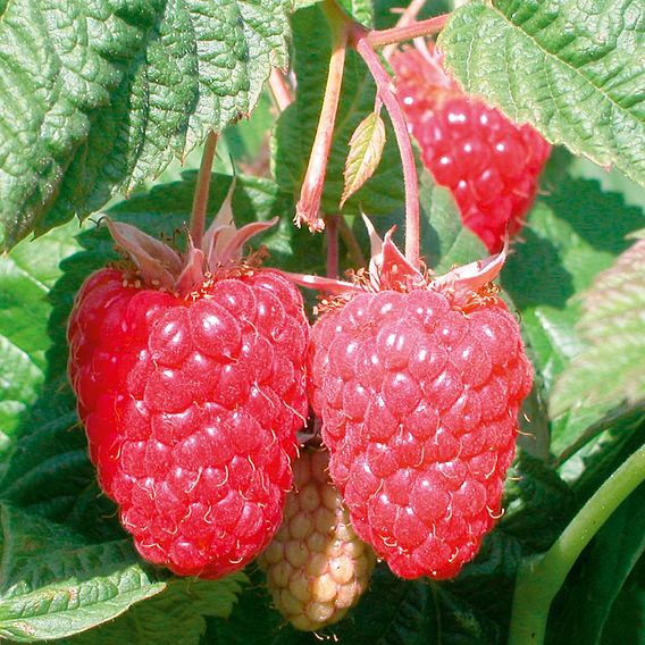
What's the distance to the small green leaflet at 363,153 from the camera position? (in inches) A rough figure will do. 7in.
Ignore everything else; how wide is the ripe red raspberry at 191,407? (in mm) 19mm.
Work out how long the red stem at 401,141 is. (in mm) 22mm.
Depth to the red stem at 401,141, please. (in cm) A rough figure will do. 17cm.
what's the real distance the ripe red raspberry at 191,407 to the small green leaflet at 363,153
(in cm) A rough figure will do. 3cm.
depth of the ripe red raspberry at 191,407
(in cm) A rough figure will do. 16cm.
